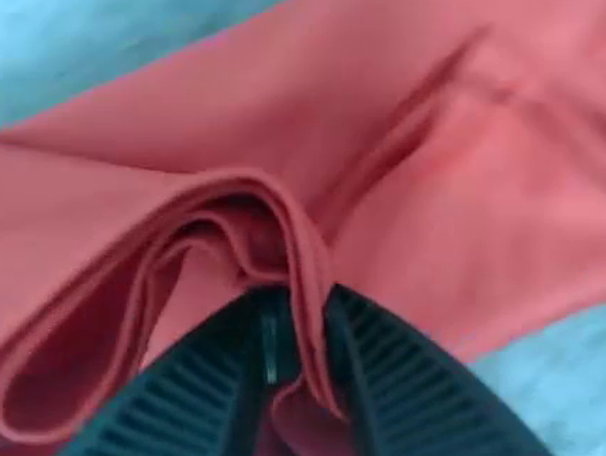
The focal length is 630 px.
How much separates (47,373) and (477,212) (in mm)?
125

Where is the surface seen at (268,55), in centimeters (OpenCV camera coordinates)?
(-1.0, -4.7, 17.4)

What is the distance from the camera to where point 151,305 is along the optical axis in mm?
168

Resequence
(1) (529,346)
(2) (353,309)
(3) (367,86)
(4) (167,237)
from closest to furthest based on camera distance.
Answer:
1. (2) (353,309)
2. (4) (167,237)
3. (3) (367,86)
4. (1) (529,346)

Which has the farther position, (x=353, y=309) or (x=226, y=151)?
(x=226, y=151)

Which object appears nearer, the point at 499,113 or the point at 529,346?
the point at 499,113

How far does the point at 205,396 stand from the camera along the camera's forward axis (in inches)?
3.89

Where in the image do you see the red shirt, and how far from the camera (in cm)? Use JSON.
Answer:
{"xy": [482, 124], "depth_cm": 18.0}

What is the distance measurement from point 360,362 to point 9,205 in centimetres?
10.9

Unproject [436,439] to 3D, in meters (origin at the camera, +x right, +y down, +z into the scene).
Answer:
(0.018, 0.028, 0.086)

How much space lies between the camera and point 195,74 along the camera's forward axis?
177mm

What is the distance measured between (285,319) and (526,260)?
91 millimetres

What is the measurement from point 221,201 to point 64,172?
0.148 ft

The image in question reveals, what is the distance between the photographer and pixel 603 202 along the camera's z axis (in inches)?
6.99

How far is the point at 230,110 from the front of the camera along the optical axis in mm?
176

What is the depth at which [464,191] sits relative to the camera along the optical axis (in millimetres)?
183

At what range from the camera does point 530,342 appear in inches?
8.22

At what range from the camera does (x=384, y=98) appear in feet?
0.585
